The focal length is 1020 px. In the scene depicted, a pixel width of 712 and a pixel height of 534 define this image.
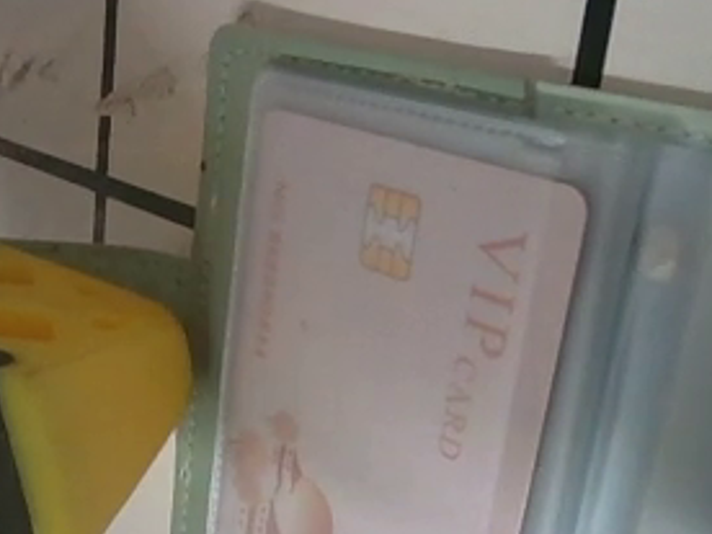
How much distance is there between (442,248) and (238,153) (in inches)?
1.89

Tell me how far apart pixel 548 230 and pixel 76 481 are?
0.07 m

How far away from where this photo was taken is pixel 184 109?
17.4 cm

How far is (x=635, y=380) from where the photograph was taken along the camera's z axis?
11.4 centimetres

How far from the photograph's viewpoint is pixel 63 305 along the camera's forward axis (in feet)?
0.49

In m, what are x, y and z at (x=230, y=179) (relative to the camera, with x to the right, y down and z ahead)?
(-0.020, -0.014, 0.167)

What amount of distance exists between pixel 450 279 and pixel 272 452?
47 mm

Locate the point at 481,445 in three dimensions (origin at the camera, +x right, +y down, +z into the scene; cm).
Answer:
(1.6, 2.3, 12.9)

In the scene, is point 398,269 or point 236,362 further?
point 236,362

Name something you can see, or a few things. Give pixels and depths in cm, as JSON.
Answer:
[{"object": "pale card", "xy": [385, 383], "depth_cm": 14.0}]

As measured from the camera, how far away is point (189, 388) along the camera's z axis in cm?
16.4

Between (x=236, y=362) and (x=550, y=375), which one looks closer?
(x=550, y=375)

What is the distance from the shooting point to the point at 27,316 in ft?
0.47

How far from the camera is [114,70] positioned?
187mm

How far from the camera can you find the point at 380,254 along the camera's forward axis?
0.14m

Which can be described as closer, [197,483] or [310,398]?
[310,398]

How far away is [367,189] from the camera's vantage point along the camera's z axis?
0.460 ft

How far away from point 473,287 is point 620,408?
2.4cm
